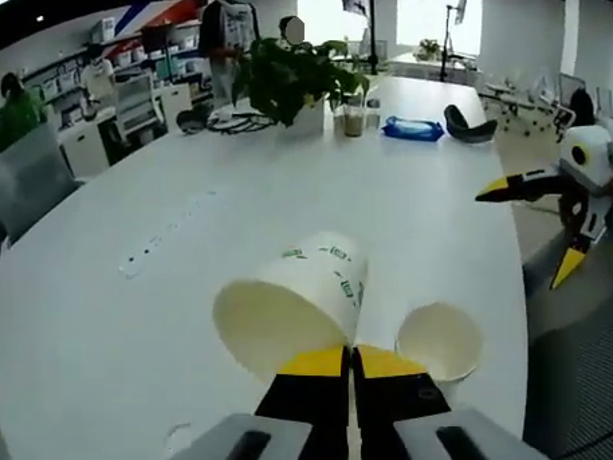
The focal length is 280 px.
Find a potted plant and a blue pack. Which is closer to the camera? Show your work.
Potted plant: pixel (295, 77), depth ≈ 63.0 cm
Blue pack: pixel (413, 129), depth ≈ 77.8 cm
Depths: 63.0 < 77.8
Closer to the camera: potted plant
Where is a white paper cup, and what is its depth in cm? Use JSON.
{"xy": [295, 305], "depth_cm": 10.9}
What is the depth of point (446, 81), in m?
2.89
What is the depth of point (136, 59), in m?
3.33
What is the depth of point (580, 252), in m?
0.22
